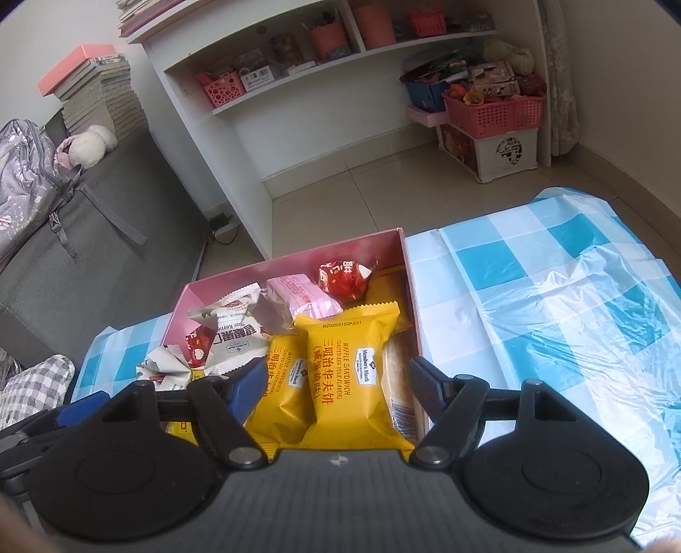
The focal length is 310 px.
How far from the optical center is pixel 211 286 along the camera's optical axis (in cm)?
34.2

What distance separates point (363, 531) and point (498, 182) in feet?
3.409

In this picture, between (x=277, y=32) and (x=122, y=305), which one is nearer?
(x=122, y=305)

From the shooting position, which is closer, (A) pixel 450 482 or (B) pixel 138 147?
(A) pixel 450 482

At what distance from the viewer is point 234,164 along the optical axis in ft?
2.868

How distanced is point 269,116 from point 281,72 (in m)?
0.214

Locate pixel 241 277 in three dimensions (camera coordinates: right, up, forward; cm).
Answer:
(-10.3, 1.3, 33.1)

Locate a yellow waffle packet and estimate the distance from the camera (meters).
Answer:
[351, 379], 0.167 meters

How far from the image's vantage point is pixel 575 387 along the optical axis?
174 millimetres

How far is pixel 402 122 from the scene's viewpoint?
1.093 metres

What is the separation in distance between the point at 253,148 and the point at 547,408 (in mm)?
1202

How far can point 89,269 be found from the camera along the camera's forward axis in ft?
1.670

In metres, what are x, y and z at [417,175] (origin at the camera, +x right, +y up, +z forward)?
(0.276, 0.389, 1.017)

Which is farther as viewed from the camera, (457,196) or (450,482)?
(457,196)

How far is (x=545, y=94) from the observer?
639 millimetres

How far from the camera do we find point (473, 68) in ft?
2.268

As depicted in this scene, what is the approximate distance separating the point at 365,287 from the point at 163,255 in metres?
0.738

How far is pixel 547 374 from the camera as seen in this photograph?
0.625 feet
